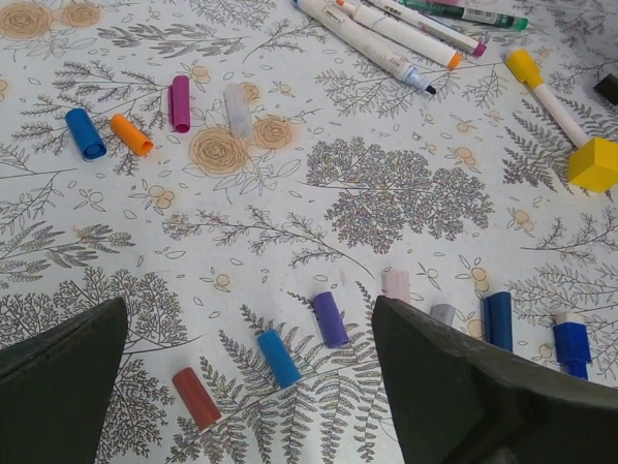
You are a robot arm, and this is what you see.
TCP approach distance the yellow cube seen at 600,159 = 162 mm
TCP approach distance the pen seen at 353,33 = 274 mm
the yellow cube seen at 600,159 left-right relation to gripper = right
side shift to align with the orange marker seen at 137,142 = 73 mm left
